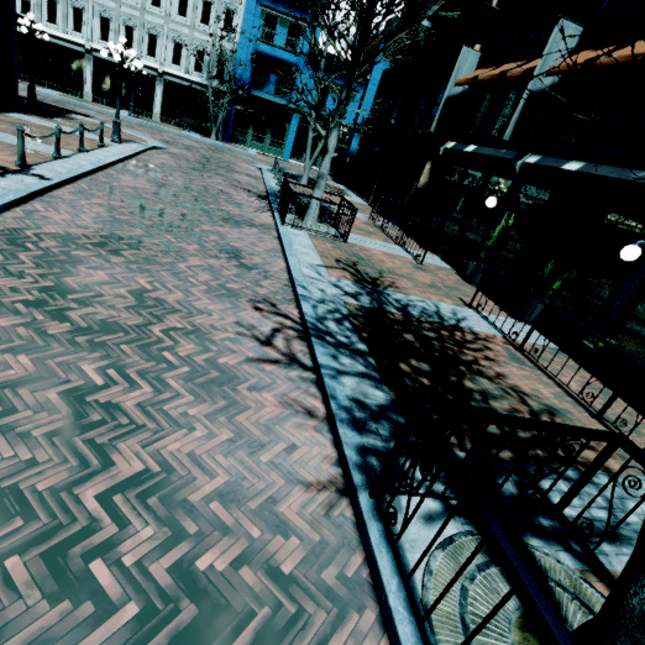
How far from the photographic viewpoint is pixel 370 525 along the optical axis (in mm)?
3128

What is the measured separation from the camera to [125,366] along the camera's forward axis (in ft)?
13.5

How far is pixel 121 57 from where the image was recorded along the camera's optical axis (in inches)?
576

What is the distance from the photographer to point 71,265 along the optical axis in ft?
18.8

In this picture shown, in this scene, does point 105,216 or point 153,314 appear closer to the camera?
point 153,314

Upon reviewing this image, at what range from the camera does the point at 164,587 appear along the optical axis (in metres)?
2.38

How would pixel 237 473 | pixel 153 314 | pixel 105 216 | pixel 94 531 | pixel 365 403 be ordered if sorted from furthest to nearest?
pixel 105 216 → pixel 153 314 → pixel 365 403 → pixel 237 473 → pixel 94 531

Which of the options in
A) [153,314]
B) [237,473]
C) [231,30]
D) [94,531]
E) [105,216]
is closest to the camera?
[94,531]

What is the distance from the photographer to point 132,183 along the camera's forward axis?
11.3m

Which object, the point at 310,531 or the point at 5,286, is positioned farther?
the point at 5,286

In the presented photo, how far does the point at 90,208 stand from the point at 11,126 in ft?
26.8

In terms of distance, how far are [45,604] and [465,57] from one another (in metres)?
18.5

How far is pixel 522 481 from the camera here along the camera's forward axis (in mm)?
4302

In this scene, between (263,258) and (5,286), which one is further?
(263,258)

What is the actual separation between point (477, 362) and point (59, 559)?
6.29 m

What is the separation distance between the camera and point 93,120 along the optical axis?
787 inches

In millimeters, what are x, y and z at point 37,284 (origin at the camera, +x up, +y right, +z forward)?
(490, -3748, 4964)

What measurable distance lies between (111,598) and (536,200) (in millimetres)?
12752

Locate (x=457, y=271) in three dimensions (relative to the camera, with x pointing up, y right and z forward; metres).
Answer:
(1.64, 4.33, 13.16)

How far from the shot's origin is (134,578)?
237 cm

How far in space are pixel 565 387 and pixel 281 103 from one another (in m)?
30.9

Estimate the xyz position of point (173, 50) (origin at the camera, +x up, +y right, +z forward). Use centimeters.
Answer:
(2001, -1102, 2888)

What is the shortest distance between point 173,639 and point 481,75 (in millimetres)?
16140
